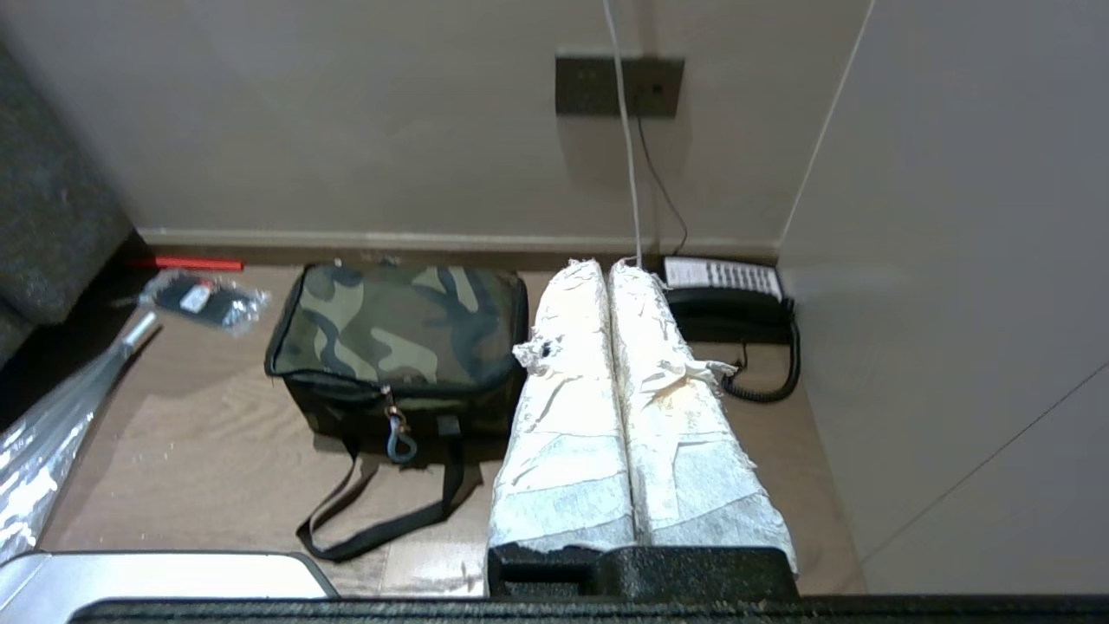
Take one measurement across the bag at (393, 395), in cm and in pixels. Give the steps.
Physical span ≈ 36.9 cm
Opposite edges: (389, 540), (398, 265)
Span in the image = √((398 − 389)² + (540 − 265)²) = 275 px
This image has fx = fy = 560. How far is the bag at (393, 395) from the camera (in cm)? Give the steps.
Depth = focal length × physical span ÷ span in the image = 560 × 36.9 ÷ 275 = 75.1 cm
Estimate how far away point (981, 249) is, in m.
0.505
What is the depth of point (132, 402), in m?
0.867
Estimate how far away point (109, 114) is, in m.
0.839
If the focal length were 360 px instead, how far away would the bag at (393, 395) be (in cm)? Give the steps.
Depth = focal length × physical span ÷ span in the image = 360 × 36.9 ÷ 275 = 48.3 cm
